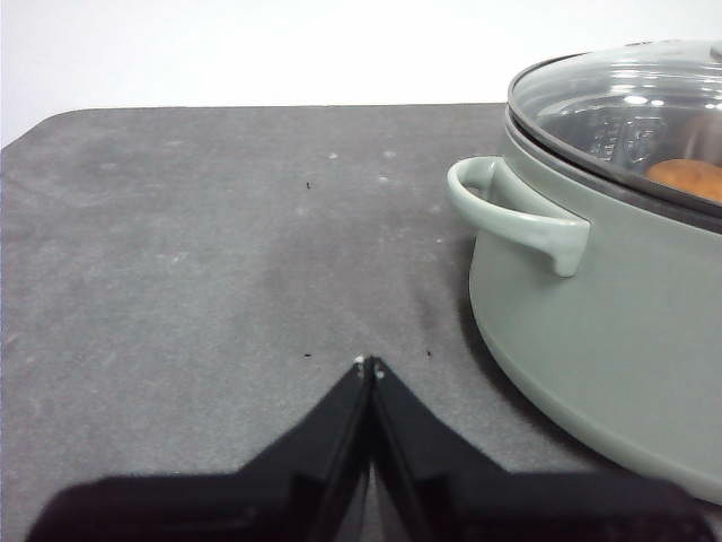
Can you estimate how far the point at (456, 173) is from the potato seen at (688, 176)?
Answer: 13.8 cm
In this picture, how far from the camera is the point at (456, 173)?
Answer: 22.9 cm
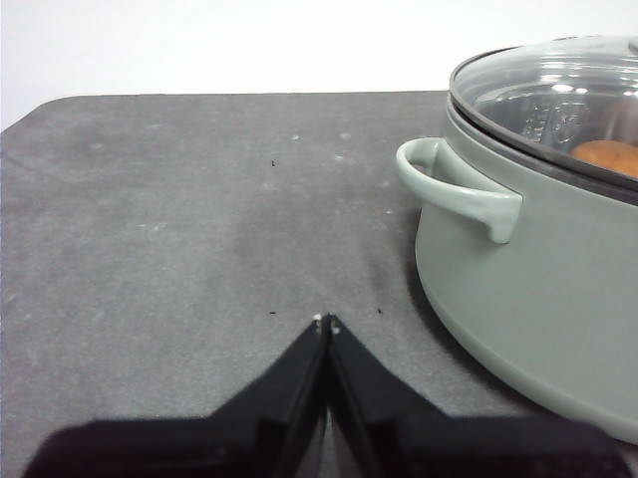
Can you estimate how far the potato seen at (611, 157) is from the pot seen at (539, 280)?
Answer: 12.3 cm
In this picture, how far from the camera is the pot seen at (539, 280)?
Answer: 19.9 cm
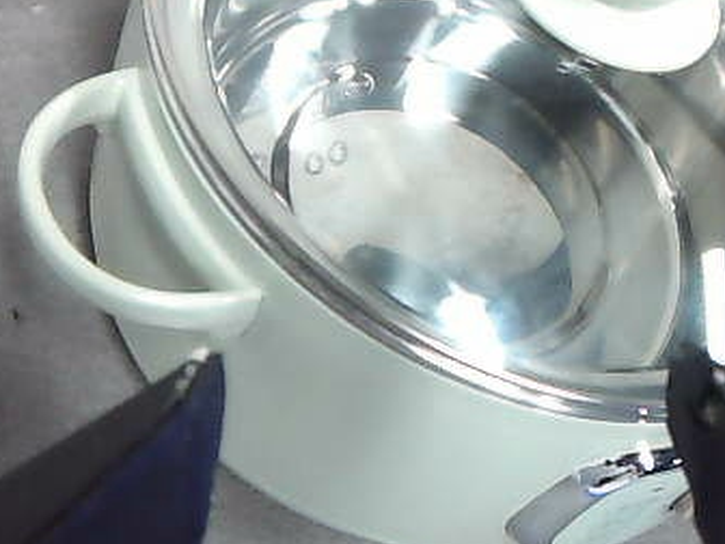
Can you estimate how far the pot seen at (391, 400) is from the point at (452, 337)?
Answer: 2.6 cm
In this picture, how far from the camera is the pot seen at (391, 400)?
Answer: 24.1 cm
